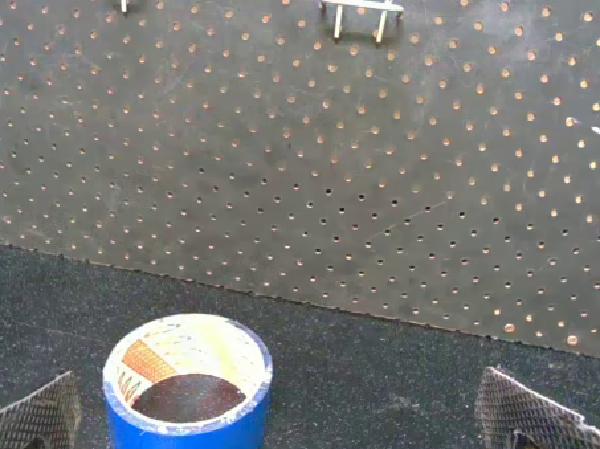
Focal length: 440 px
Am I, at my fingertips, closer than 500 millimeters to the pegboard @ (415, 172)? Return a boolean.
True

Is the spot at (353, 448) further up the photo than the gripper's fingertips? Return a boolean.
False

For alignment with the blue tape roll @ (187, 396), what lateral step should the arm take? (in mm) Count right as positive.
-62

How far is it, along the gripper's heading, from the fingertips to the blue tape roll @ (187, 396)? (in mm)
123

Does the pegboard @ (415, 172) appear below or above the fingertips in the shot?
Above

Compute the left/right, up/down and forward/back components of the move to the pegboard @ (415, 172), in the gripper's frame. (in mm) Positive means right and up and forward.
96, -33, 236

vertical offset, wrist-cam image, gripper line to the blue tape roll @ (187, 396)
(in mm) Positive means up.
-145

